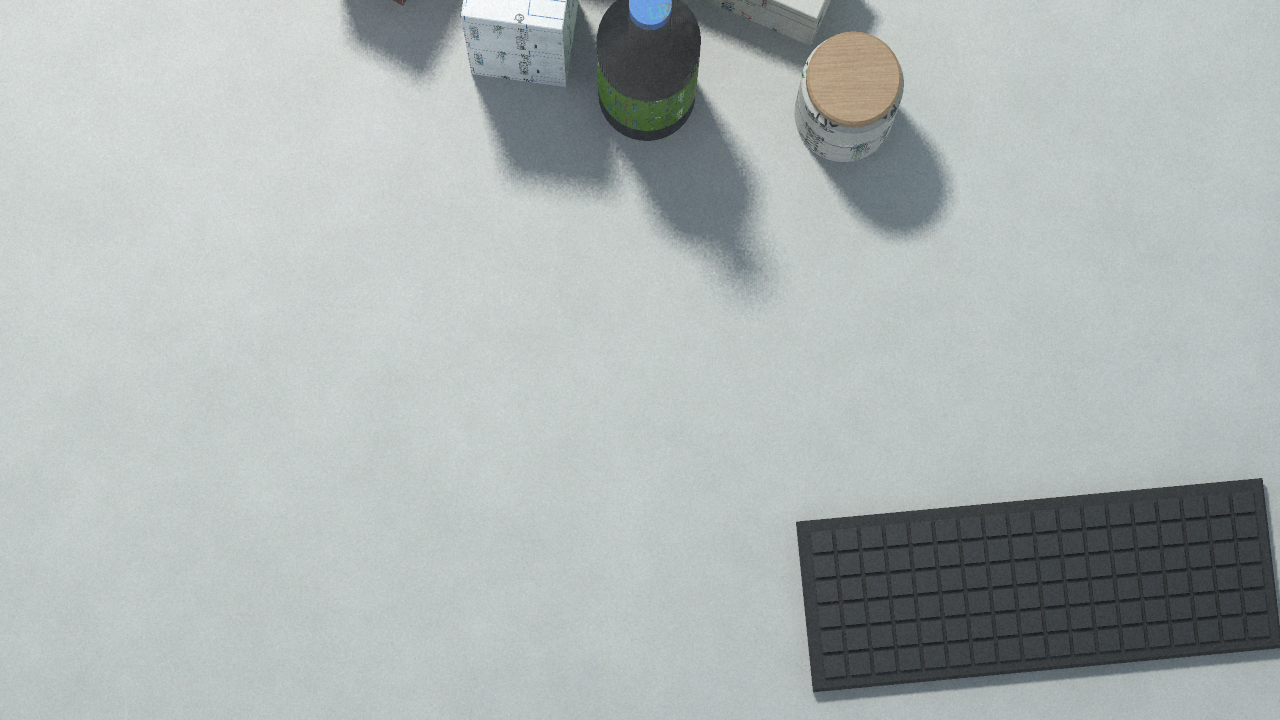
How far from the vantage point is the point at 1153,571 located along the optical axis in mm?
2864

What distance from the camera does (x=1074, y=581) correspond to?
2.86 m

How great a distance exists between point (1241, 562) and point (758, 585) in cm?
36.8

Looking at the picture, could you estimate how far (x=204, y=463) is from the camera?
288.5cm

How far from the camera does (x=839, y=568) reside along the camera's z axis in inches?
112.58

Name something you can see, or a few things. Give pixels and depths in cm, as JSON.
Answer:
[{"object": "bottle", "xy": [647, 66], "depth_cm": 271.1}, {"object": "keyboard", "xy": [1038, 585], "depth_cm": 286.2}]

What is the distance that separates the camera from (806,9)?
2.84m

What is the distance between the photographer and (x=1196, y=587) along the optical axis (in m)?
2.86

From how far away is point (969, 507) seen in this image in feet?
9.41

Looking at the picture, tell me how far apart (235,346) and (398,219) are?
159 millimetres

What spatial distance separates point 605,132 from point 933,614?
451 mm

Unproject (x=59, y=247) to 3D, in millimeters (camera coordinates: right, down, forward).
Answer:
(-448, -87, 2907)

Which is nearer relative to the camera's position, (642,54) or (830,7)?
(642,54)

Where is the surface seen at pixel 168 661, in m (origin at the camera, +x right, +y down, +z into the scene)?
(-0.359, 0.229, 2.864)

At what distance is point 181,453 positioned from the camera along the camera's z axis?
2886 millimetres

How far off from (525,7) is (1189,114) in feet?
1.80

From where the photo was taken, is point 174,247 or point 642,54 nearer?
point 642,54

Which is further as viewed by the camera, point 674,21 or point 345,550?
point 345,550
